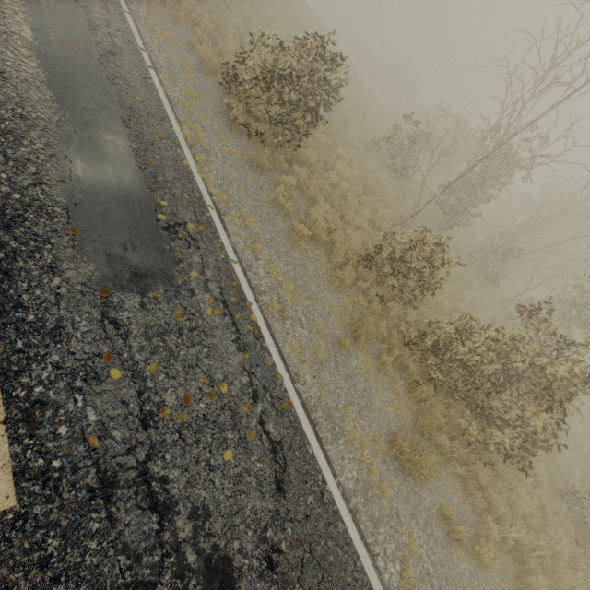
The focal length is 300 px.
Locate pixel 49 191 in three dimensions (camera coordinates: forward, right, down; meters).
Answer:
(4.45, -3.71, -1.57)

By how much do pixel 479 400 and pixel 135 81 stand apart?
1098 centimetres

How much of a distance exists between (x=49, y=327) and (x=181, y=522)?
110 inches

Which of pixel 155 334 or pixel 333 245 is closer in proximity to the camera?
pixel 155 334

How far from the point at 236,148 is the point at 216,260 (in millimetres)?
4486

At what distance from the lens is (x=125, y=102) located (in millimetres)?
6492

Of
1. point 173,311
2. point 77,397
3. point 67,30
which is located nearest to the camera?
point 77,397

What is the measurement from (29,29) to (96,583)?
9.26m

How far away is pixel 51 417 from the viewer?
10.5 feet

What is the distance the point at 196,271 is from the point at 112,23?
25.7 feet

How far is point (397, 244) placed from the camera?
8250 mm

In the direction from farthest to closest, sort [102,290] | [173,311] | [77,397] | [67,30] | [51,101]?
[67,30], [51,101], [173,311], [102,290], [77,397]

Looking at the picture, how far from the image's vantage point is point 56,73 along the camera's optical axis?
5727 millimetres

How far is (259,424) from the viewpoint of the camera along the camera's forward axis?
4.54m

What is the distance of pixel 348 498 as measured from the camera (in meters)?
4.93

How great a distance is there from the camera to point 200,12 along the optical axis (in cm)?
1148

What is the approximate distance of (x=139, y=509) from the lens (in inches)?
127

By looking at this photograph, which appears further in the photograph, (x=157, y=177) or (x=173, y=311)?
(x=157, y=177)

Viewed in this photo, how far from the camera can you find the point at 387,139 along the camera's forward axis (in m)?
14.8

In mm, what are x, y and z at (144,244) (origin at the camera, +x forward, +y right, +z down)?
(4945, -2527, -842)

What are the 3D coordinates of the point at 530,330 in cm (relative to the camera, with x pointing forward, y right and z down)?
(688, 550, 83)

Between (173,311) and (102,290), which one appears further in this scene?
(173,311)

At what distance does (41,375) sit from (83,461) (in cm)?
107
